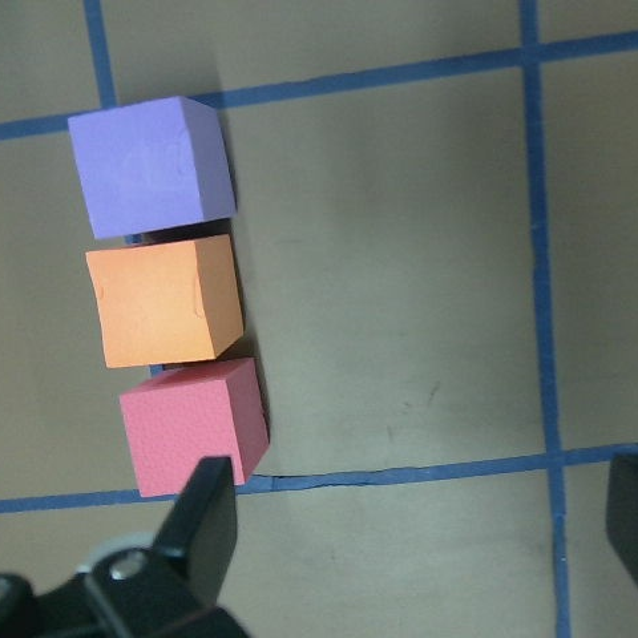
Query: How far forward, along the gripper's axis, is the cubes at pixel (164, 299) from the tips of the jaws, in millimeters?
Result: The cubes at pixel (164, 299) is 164 millimeters ahead.
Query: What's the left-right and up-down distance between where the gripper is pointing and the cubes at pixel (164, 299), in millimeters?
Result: 124 millimeters to the left and 14 millimeters up to line up with the cubes at pixel (164, 299).
